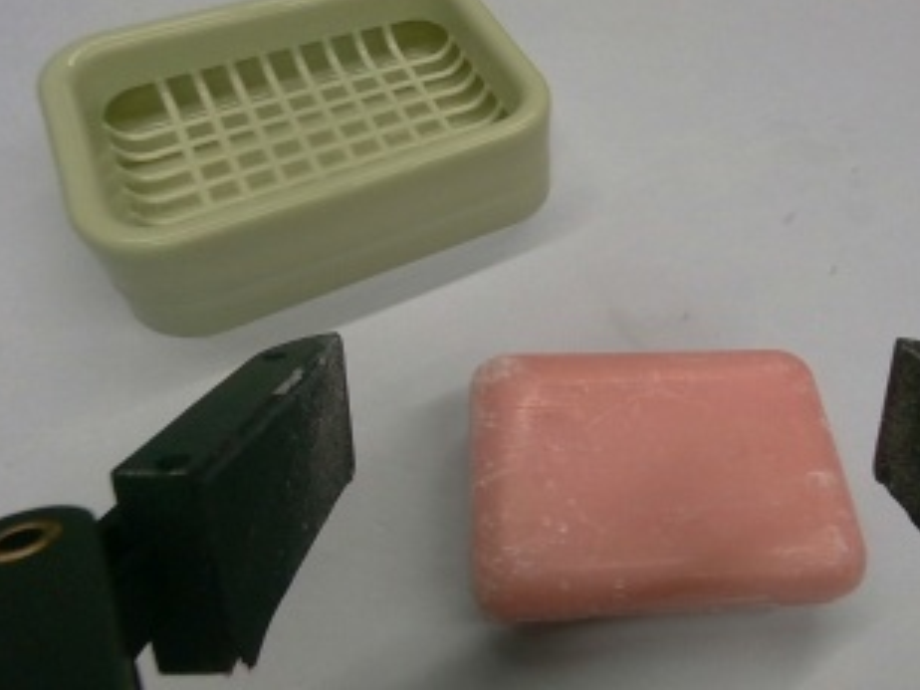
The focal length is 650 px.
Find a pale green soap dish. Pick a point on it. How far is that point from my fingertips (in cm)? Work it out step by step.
Where the fingertips would meet: pixel (608, 375), depth ~ 11.4 cm
Pale green soap dish: pixel (291, 138), depth ~ 18.2 cm
Ahead = object depth - fingertip depth = 18.2 - 11.4 = 6.8 cm
Right of the fingertips ~ -8.3 cm
Down from the fingertips ~ -6.2 cm
Total distance = sqrt(ahead**2 + right**2 + down**2) = sqrt(6.8**2 + (-8.3)**2 + (-6.2)**2) = 12.4 cm
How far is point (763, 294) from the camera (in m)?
0.187
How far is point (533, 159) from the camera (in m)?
0.179
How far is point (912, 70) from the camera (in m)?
0.251
